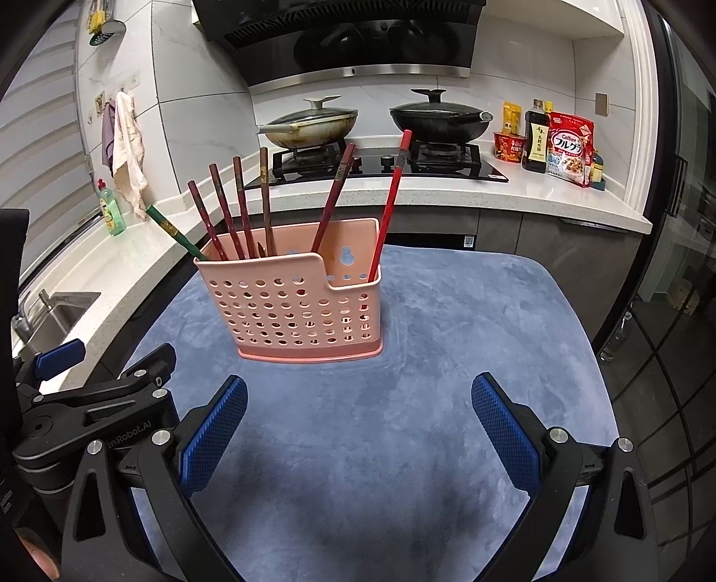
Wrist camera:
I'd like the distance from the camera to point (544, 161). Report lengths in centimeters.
roughly 71.1 cm
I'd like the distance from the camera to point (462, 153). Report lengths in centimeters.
roughly 75.9 cm
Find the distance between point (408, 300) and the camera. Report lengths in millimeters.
roughly 392 mm
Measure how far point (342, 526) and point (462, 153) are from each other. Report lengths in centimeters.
roughly 94.8 cm
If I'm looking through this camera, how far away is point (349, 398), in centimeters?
roughly 28.2 cm
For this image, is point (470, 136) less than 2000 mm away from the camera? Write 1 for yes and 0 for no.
1
